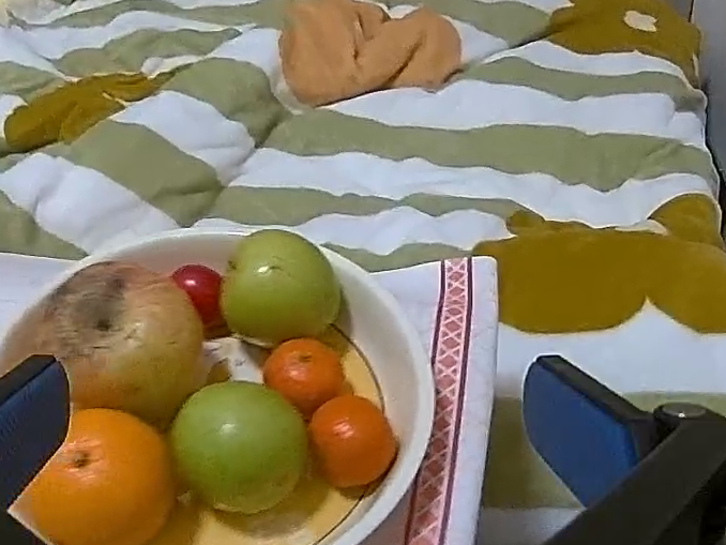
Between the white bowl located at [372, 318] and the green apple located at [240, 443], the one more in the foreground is the green apple.
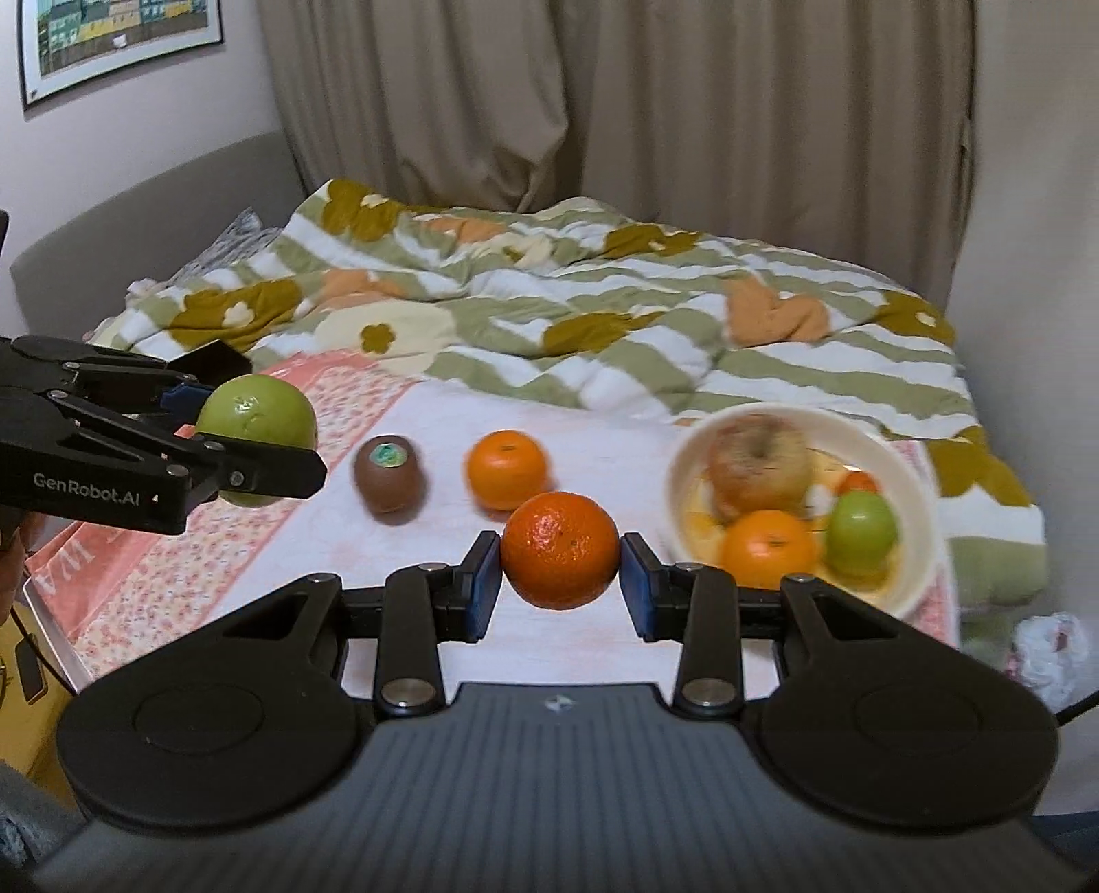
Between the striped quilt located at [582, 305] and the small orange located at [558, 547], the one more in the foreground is the small orange.
